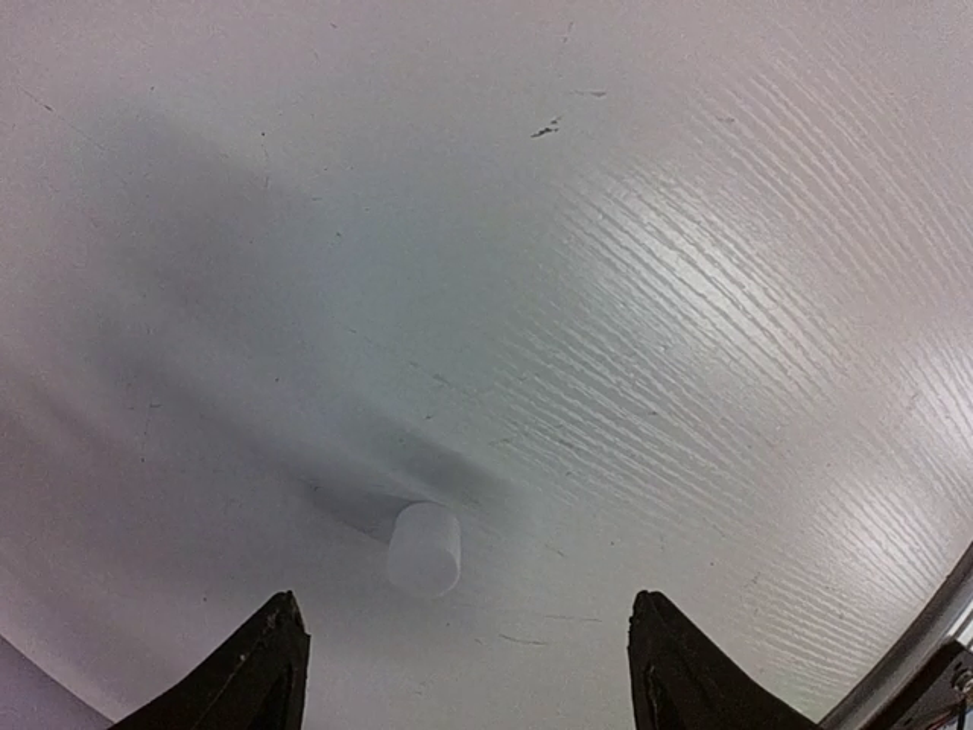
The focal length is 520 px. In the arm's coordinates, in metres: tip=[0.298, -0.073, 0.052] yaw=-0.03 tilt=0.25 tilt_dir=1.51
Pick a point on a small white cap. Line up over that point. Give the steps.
Small white cap: pixel (423, 548)
Where the gripper would land: (470, 503)
Error right in the image ≈ -0.012 m
Error up in the image ≈ -0.005 m
Image right, in the arm's axes = (cos(yaw), sin(yaw)) = (cos(-0.03), sin(-0.03)) = (1.000, -0.030)
Image up, in the arm's axes = (-sin(yaw), cos(yaw)) = (0.030, 1.000)
Move = error right · image right + error up · image up = -0.012 · (1.000, -0.030) + (-0.005) · (0.030, 1.000) = (-0.012, -0.005) m
New position = tip + move = (0.298, -0.073) + (-0.012, -0.005) = (0.286, -0.078) m
Length of the move = √((-0.012)² + (-0.005)²) = 0.013 m
Lined up already (within 0.02 m)? 0.013 < 0.02, so yes
